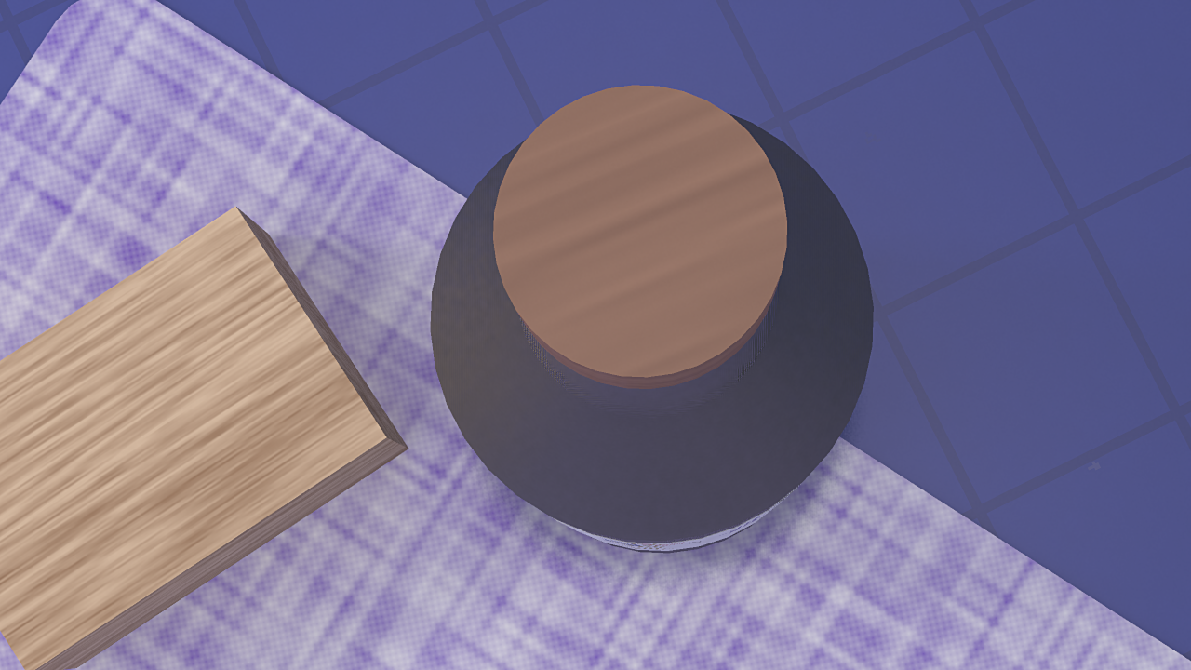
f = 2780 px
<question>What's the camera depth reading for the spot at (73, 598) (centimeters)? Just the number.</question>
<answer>47.4</answer>
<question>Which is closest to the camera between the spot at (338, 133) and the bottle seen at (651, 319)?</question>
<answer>bottle seen at (651, 319)</answer>
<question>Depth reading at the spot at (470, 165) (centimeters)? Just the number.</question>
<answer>51.9</answer>
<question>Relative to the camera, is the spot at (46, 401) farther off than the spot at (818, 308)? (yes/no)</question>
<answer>yes</answer>
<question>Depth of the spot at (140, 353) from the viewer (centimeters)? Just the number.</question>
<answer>47.8</answer>
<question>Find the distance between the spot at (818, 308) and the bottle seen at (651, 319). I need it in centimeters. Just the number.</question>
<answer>7.3</answer>
